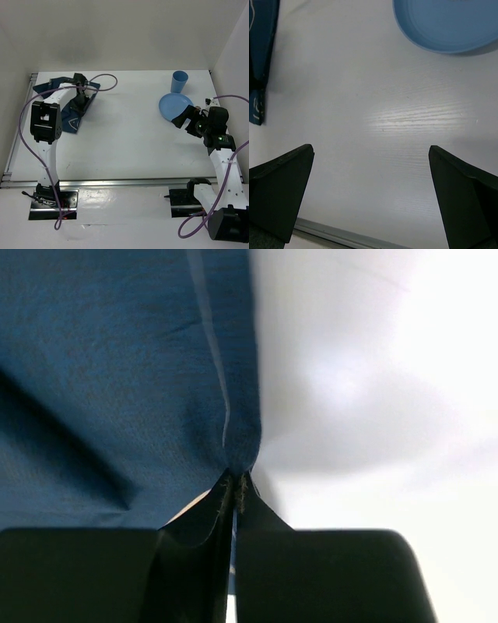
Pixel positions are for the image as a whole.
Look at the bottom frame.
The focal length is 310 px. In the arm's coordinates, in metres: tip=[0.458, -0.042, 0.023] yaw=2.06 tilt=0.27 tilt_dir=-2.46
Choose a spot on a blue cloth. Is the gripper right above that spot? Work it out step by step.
Blue cloth: pixel (117, 367)
Where the gripper would land: (238, 459)
Offset right in the image ≈ -0.053 m
Offset up in the image ≈ 0.049 m
Image right, in the arm's axes = (cos(yaw), sin(yaw)) = (cos(2.06), sin(2.06)) = (-0.470, 0.883)
Image up, in the arm's axes = (-sin(yaw), cos(yaw)) = (-0.883, -0.470)
Move = offset right × image right + offset up × image up = -0.053 × (-0.470, 0.883) + 0.049 × (-0.883, -0.470) = (-0.018, -0.070) m
Goal = tip + move = (0.458, -0.042) + (-0.018, -0.070) = (0.440, -0.112) m
Distance to move = √((-0.018)² + (-0.070)²) = 0.072 m
Lined up (within 0.02 m)? 0.072 ≥ 0.02, so no
